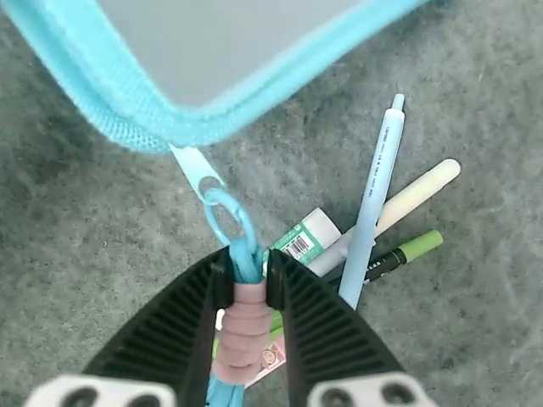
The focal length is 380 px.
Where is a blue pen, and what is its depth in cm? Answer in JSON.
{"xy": [389, 139], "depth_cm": 20.5}
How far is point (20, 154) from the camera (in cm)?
19.4
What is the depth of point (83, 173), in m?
0.20
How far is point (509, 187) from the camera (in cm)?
22.3
